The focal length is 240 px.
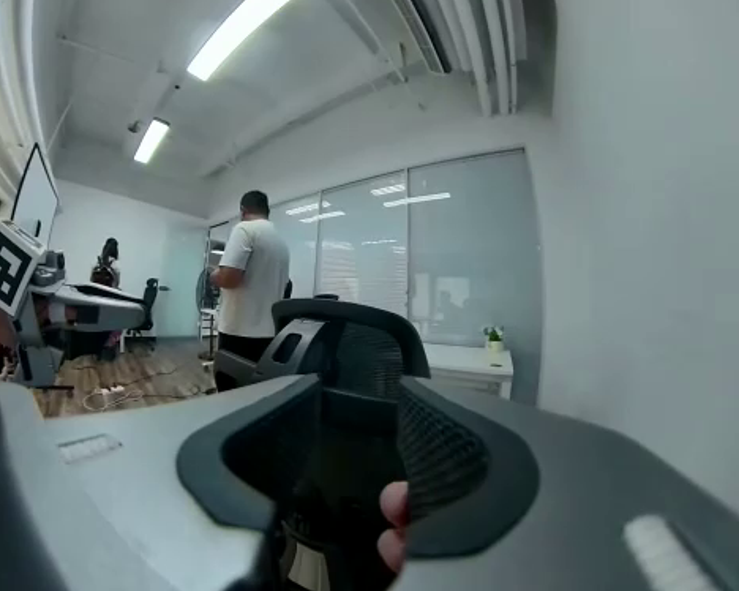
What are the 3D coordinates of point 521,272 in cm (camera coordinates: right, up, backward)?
(112.4, 14.6, -159.6)

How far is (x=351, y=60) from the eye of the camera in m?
1.704

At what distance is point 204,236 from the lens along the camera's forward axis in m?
4.043

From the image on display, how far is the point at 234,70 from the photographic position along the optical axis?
1623 millimetres

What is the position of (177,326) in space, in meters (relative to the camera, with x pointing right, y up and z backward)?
(-3.498, -0.656, -3.678)

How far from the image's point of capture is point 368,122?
2.235 meters

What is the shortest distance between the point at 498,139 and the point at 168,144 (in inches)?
179.24

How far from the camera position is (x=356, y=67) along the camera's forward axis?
175.5cm

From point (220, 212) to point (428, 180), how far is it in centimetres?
385.0

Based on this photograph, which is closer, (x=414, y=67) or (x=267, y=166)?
(x=414, y=67)

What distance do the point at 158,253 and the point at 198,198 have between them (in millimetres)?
1357

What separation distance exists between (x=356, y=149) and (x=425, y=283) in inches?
65.43

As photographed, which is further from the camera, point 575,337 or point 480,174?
point 480,174

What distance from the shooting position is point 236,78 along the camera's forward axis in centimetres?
173.5

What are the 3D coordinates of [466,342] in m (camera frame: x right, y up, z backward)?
(0.756, -0.373, -1.806)

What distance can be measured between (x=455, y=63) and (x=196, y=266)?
16.333 ft

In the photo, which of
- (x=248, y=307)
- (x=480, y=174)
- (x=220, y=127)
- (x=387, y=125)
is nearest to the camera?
(x=248, y=307)

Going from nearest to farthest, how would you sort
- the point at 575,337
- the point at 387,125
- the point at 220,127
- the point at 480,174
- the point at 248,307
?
the point at 248,307 → the point at 575,337 → the point at 480,174 → the point at 387,125 → the point at 220,127

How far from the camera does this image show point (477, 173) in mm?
1726

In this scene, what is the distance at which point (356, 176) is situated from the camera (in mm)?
2322

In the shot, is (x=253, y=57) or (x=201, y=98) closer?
(x=253, y=57)

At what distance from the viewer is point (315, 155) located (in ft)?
8.640

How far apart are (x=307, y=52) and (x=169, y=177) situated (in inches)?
145.52
